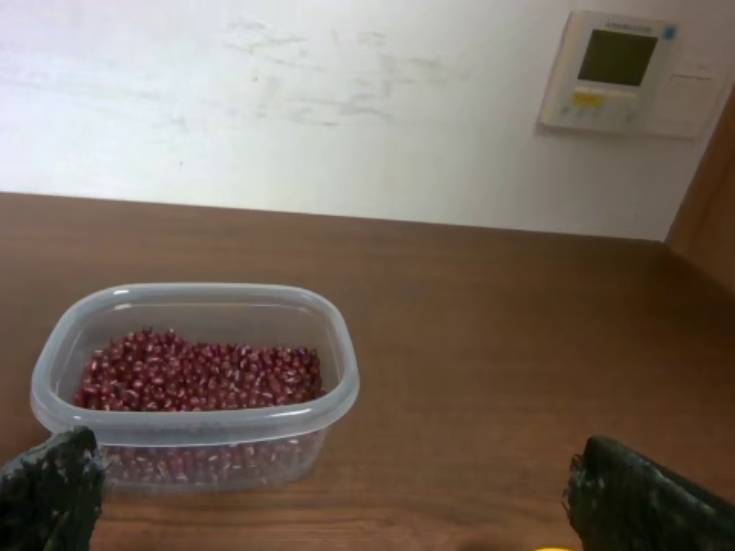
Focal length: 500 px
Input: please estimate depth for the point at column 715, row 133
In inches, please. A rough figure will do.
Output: 25 in
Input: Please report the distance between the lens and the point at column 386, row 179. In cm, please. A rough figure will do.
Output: 61 cm
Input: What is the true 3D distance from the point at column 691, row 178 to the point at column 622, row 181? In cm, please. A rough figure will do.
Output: 10 cm
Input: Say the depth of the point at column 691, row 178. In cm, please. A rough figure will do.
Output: 68 cm
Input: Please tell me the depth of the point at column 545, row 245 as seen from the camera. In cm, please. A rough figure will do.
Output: 65 cm
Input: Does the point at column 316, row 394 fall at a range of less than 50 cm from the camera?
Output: yes
